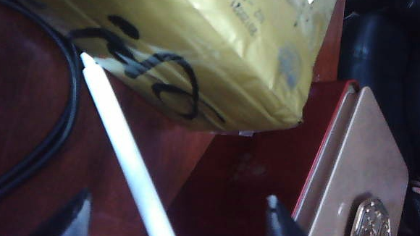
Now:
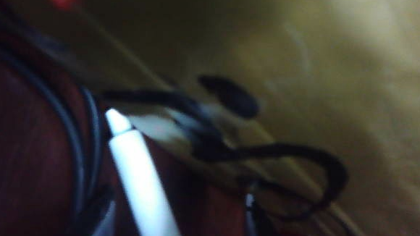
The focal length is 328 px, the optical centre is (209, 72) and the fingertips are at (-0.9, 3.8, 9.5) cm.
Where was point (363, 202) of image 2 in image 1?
[208, 86]
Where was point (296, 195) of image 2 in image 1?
[182, 91]
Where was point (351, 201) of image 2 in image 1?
[203, 87]
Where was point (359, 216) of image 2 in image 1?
[213, 98]
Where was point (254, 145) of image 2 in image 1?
[148, 57]
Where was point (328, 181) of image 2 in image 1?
[187, 74]
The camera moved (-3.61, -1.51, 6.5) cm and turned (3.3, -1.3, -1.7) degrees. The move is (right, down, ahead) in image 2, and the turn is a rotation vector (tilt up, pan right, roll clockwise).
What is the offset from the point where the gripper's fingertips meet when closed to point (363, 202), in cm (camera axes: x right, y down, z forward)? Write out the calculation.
In image 1: (208, 86)
Lens distortion: small
Without the rotation = (208, 86) rotated by (-3.3, 1.3, 1.7) degrees = (215, 105)
Parallax in x = 215 - 363 = -148 px
Pixels from centre = 215 - 209 = 6 px
Depth = (focal length * move right - pixels from centre * move ahead) / parallax = (328 * (-3.61) - 6 * 6.5) / (-148) = (-1184.08 - 39) / (-148) = -1223.08 / (-148) = 8.3 cm
Right of the camera = (x - centre x) * depth / focal length = (363 - 209) * 8.3 / 328 = 3.9 cm
Down from the camera = (y - centre y) * depth / focal length = (202 - 72) * 8.3 / 328 = 3.3 cm
From the fingertips = (right, down, depth) - fingertips = (3.9, 3.3, 8.3) - (-0.9, 3.8, 9.5) = (4.8, -0.5, -1.2) cm
Would the fingertips close on that exact spot? maybe
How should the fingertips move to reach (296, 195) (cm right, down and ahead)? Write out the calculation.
In image 1: (182, 91)
Lens distortion: small
Without the rotation = (182, 91) rotated by (-3.3, 1.3, 1.7) degrees = (189, 109)
Parallax in x = 189 - 296 = -107 px
Pixels from centre = 189 - 209 = -20 px
Depth = (focal length * move right - pixels from centre * move ahead) / parallax = (328 * (-3.61) - (-20) * 6.5) / (-107) = (-1184.08 - (-130)) / (-107) = -1054.08 / (-107) = 9.9 cm
Right of the camera = (x - centre x) * depth / focal length = (296 - 209) * 9.9 / 328 = 2.6 cm
Down from the camera = (y - centre y) * depth / focal length = (195 - 72) * 9.9 / 328 = 3.7 cm
From the fingertips = (right, down, depth) - fingertips = (2.6, 3.7, 9.9) - (-0.9, 3.8, 9.5) = (3.5, -0.1, 0.4) cm
Would the fingertips close on that exact spot? maybe
